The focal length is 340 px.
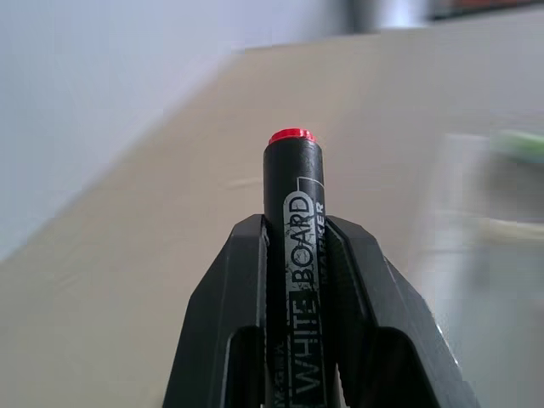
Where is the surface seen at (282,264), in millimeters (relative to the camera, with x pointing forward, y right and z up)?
(80, 2, -14)

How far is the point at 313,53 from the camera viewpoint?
86.7 cm

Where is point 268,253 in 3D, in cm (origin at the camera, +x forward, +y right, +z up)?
(8.3, -0.1, -1.2)

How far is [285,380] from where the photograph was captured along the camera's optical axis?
69 mm

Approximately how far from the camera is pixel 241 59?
76.5cm

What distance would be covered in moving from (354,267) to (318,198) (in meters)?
0.029

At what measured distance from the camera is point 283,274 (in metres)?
0.078

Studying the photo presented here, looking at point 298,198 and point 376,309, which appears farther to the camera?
point 298,198

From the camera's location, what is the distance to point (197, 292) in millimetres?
64

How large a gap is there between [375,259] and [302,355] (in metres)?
0.025

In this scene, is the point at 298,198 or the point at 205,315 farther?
the point at 298,198

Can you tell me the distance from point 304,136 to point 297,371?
2.49 inches

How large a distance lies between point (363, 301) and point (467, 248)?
258 mm

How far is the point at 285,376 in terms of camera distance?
0.069 metres

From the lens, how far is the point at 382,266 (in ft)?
0.220

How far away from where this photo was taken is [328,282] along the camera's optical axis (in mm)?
79

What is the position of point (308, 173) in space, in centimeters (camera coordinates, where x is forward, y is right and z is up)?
(9.3, 1.0, 0.9)

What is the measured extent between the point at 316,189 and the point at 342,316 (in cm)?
3.6

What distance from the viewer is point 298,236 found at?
83 mm
